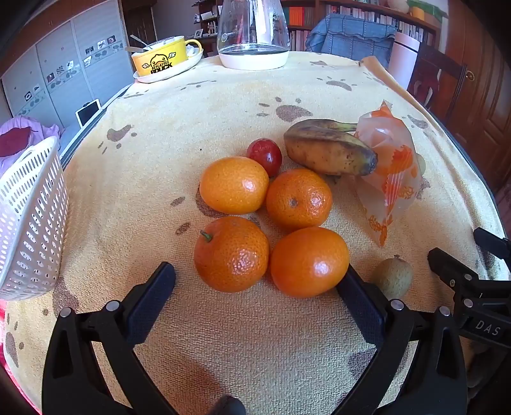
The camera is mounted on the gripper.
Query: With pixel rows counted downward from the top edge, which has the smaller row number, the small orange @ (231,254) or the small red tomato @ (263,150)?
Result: The small red tomato.
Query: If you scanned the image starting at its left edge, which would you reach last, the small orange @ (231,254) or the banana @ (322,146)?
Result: The banana.
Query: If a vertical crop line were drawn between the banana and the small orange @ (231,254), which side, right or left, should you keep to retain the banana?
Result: Right.
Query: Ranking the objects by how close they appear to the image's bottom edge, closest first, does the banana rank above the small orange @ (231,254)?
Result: No.
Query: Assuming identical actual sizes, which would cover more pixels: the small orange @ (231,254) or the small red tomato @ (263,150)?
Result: The small orange.
